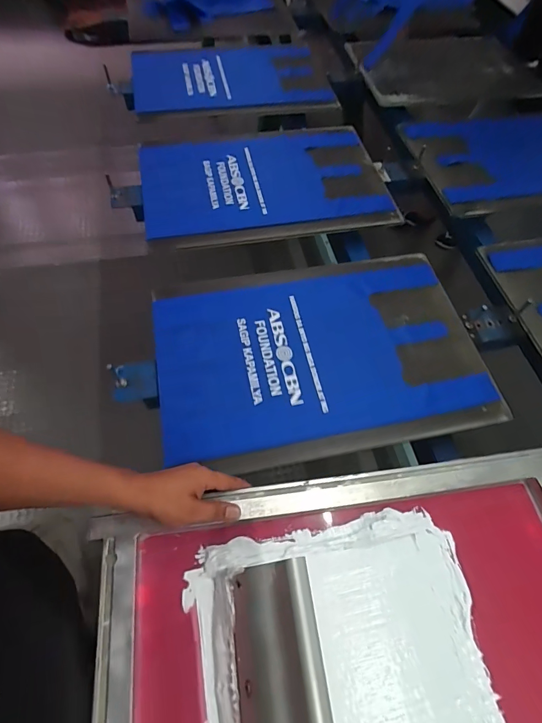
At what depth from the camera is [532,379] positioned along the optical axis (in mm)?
1199

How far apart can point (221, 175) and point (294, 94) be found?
415 millimetres

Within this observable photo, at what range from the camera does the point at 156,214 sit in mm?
896

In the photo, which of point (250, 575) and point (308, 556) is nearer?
point (250, 575)

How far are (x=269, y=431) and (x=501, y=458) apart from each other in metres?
0.355

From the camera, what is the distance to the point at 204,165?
3.104ft

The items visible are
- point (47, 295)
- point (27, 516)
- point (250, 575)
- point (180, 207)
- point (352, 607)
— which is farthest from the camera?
point (47, 295)

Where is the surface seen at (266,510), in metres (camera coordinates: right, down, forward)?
(-0.006, 0.194, 0.491)

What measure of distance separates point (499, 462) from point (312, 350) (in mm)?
344

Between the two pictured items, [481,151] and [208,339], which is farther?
[481,151]

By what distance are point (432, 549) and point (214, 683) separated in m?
0.310

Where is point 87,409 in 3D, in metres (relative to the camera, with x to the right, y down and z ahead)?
(-0.939, 0.246, 1.925)

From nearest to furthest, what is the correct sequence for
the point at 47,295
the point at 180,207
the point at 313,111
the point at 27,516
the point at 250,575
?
1. the point at 250,575
2. the point at 27,516
3. the point at 180,207
4. the point at 313,111
5. the point at 47,295

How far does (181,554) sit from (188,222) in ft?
2.299

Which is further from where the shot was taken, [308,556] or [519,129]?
[519,129]

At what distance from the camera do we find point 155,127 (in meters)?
1.073

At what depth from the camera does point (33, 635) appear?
0.406 metres

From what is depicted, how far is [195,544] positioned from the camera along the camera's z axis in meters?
0.487

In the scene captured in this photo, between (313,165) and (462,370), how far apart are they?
0.651 m

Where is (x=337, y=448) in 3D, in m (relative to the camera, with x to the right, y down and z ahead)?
(0.109, 0.143, 0.615)

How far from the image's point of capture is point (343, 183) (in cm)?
95.0

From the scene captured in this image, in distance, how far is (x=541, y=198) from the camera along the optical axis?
3.108 ft

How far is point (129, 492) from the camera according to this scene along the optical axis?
16.91 inches
